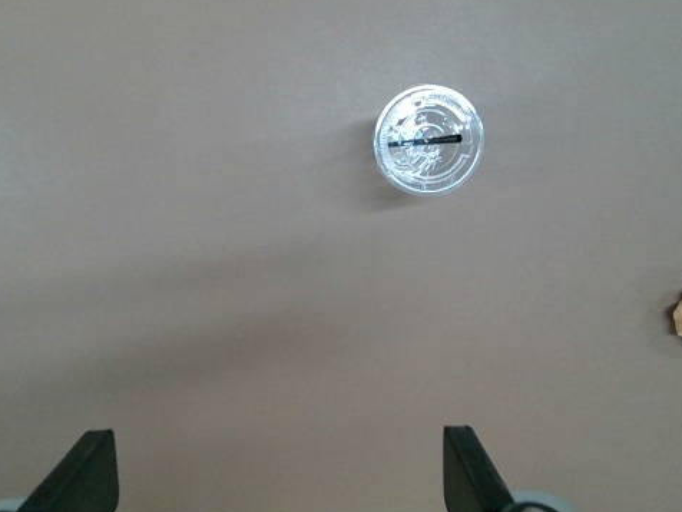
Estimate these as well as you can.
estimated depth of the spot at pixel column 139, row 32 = 23.5 in
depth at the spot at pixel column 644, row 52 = 24.3 in
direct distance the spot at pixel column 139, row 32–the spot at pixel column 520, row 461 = 26.7 in
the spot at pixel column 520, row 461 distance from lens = 27.5 in
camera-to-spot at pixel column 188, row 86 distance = 24.0 in
